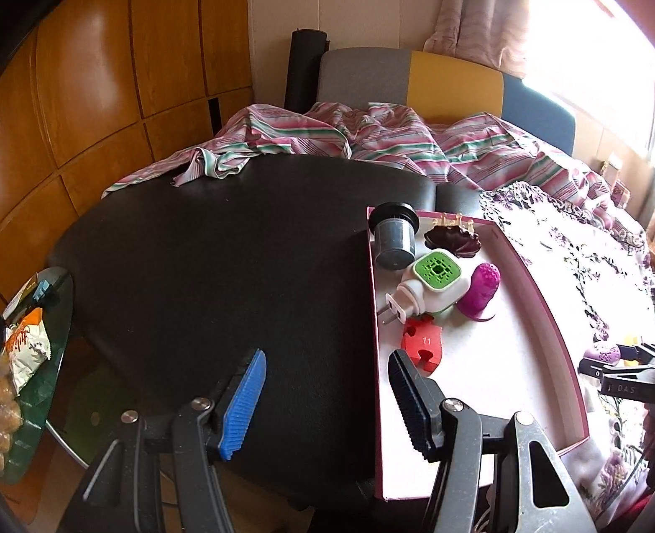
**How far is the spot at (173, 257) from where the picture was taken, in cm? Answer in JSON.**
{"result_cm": 30.1}

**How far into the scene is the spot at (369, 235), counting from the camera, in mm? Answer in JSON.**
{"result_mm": 266}

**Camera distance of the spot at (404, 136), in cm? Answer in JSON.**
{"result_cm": 62.0}

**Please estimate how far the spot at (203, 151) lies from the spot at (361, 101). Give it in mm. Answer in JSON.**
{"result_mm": 689}

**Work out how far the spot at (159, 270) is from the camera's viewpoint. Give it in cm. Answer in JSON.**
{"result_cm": 28.4}

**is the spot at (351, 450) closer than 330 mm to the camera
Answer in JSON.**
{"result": true}

